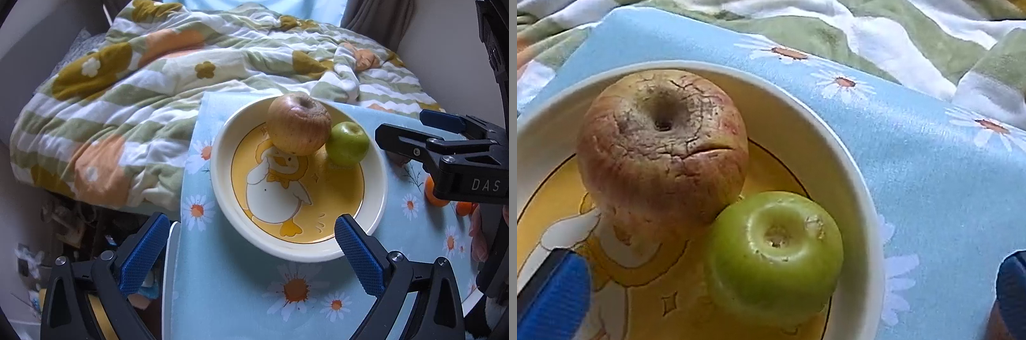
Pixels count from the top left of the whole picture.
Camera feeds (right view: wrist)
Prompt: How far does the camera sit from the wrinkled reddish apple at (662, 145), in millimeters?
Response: Around 169 mm.

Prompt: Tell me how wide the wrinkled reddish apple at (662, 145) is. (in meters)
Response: Best guess: 0.07 m.

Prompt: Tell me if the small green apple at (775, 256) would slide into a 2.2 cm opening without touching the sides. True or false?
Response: false

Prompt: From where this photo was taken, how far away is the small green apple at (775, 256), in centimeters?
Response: Roughly 16 cm.

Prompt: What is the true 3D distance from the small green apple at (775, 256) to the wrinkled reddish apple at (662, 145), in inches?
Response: Looks like 2 in.

